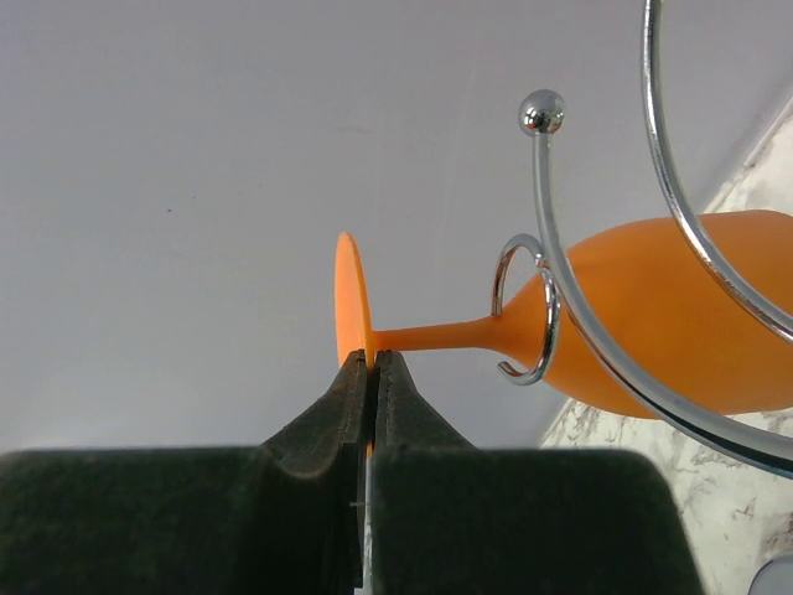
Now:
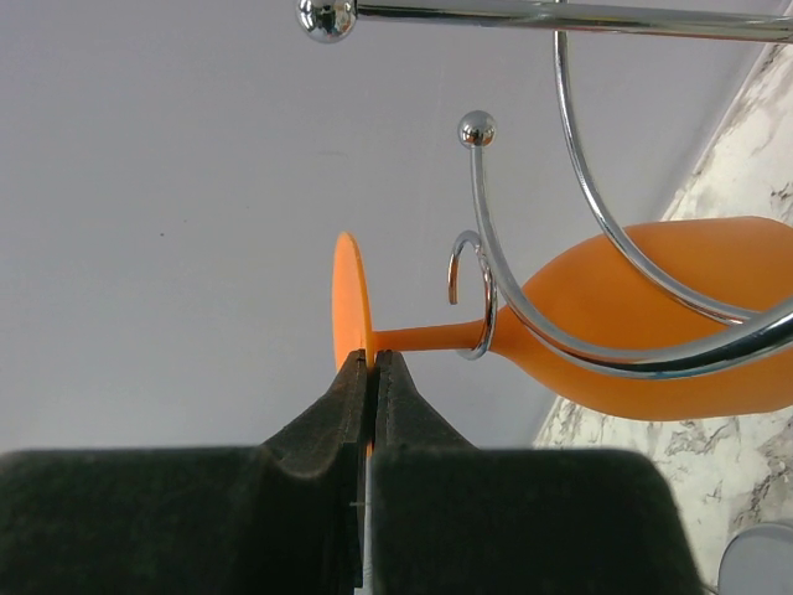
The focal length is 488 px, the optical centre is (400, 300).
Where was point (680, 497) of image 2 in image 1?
[706, 509]
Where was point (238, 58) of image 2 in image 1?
[255, 22]
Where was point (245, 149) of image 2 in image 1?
[260, 123]
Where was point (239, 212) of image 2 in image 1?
[252, 190]
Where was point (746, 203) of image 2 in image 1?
out of view
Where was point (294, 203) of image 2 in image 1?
[310, 183]
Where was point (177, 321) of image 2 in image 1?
[185, 301]
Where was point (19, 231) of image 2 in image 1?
[20, 202]
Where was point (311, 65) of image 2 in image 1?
[335, 32]
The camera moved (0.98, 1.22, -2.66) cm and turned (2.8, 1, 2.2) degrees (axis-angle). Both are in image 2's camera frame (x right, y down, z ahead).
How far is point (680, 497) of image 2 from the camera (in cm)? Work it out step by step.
In image 1: (706, 509)
Lens distortion: small
Without the rotation = (706, 509) rotated by (-2.8, -1, -2.2) degrees = (709, 523)
Disparity in x = 709 - 680 = 29 px
Pixels from centre = 709 - 400 = 309 px
Depth = (focal length * move right - pixels from centre * move ahead) / disparity = (488 * 0.98 - 309 * (-2.66)) / 29 = (478.24 - (-821.94)) / 29 = 1300.18 / 29 = 44.8 cm
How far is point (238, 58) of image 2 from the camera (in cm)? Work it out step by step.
In image 1: (255, 22)
Lens distortion: small
Without the rotation = (255, 22) rotated by (-2.8, -1, -2.2) degrees = (240, 57)
Disparity in x = 240 - 238 = 2 px, too small to triangulate
Depth by eye ~ 35.7 cm
